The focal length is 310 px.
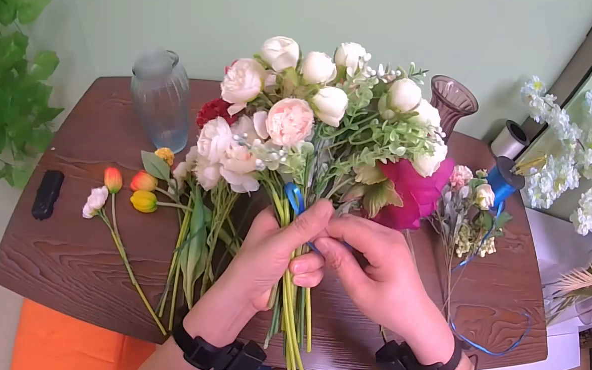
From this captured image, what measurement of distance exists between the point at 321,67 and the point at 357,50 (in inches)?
1.31

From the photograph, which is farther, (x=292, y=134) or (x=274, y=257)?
(x=274, y=257)

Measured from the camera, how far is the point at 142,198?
1.554ft

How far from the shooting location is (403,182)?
29.4cm

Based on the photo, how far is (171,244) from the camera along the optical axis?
459mm

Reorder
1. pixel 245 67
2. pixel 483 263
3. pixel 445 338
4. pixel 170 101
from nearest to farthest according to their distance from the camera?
pixel 245 67 < pixel 445 338 < pixel 170 101 < pixel 483 263

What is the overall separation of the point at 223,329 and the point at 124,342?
1.984 ft

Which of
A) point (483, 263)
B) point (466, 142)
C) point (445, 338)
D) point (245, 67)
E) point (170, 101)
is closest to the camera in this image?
point (245, 67)

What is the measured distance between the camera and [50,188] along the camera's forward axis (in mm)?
467

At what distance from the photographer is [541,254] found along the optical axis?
30.77 inches

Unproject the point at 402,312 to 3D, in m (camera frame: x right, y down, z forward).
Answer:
(0.098, 0.114, 0.252)

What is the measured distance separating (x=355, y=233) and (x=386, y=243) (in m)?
0.028

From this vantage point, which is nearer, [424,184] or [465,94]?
[424,184]

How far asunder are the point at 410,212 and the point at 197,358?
0.901ft

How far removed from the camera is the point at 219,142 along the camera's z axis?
23.2cm

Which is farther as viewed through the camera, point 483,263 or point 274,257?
point 483,263

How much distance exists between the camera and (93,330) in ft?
2.031

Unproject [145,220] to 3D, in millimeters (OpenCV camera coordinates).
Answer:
(-257, 57, 481)

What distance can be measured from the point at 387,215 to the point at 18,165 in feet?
2.748

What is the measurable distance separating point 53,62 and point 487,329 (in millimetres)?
1078

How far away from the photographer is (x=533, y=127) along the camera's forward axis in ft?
2.348

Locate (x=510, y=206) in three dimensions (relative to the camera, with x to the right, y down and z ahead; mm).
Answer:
(537, 40, 635)

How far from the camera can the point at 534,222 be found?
2.721 feet
